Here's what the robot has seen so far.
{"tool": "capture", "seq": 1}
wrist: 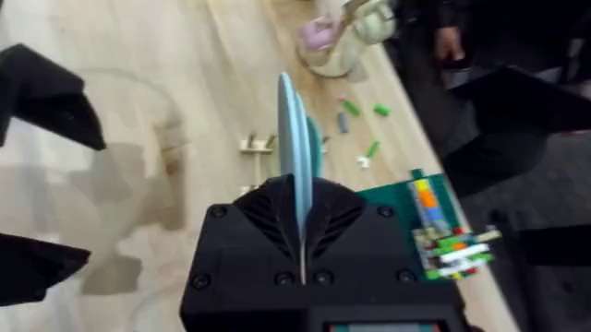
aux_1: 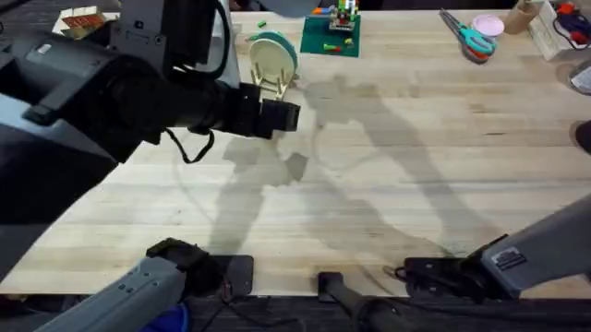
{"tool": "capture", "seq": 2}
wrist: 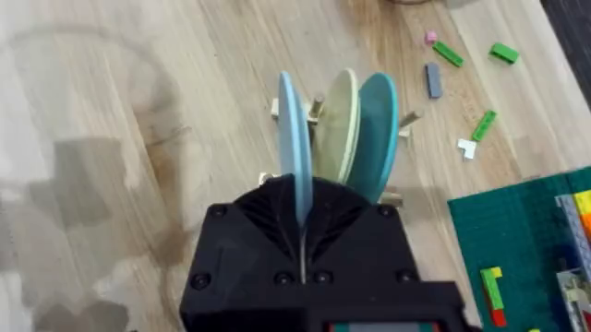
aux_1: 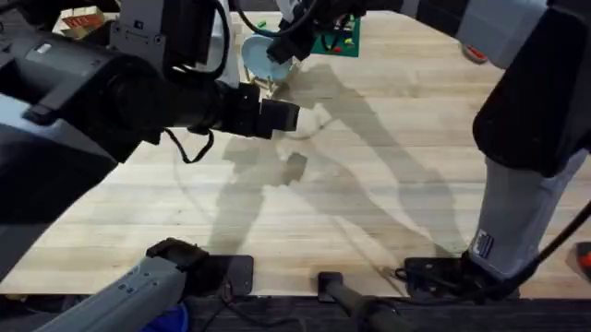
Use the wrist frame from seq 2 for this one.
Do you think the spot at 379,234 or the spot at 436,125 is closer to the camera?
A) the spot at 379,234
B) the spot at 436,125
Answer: A
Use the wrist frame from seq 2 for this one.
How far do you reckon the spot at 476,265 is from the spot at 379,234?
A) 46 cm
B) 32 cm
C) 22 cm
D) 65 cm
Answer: C
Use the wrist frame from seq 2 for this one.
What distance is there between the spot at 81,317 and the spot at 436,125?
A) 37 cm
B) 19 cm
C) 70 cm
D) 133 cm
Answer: A
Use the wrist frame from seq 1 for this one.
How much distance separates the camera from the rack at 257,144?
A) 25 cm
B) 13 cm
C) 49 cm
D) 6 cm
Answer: C
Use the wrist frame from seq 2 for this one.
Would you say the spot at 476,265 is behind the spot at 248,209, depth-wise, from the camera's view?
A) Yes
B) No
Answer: A
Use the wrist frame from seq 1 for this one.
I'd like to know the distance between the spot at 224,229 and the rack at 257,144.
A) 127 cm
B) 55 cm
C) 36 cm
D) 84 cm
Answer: C
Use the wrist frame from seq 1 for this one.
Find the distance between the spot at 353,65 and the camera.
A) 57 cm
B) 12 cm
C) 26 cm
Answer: A
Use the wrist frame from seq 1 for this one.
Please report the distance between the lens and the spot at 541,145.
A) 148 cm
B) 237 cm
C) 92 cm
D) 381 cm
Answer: C
